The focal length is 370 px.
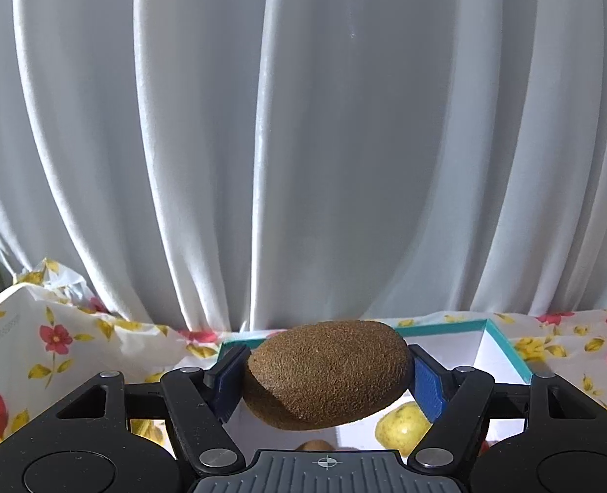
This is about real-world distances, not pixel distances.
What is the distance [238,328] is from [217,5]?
42.5 cm

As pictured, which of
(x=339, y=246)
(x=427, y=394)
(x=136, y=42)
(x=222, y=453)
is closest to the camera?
(x=222, y=453)

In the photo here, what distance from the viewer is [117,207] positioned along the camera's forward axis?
460 mm

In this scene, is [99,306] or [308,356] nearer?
[308,356]

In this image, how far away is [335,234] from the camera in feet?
1.52

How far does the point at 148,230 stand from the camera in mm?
478

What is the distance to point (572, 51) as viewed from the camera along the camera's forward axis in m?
0.33

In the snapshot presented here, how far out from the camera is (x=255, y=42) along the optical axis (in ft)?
1.15

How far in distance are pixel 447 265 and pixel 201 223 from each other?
339 millimetres

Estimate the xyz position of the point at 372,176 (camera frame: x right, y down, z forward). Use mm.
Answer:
(83, -86, 434)

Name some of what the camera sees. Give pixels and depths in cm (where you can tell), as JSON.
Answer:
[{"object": "brownish fruit", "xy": [316, 444]}, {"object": "brown kiwi", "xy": [327, 373], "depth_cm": 11.7}, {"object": "teal box", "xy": [504, 346], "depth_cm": 31.9}, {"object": "yellow-green fruit", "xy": [403, 425], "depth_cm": 30.7}]

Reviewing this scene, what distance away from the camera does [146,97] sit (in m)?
0.34

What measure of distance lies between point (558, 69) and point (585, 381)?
0.42 metres

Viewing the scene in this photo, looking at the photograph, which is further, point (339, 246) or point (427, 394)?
point (339, 246)

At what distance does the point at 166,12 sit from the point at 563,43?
470 mm

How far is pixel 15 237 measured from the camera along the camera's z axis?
45.0cm

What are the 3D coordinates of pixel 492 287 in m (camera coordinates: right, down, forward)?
(0.290, 0.061, 0.508)

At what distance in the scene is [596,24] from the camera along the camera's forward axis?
11.72 inches
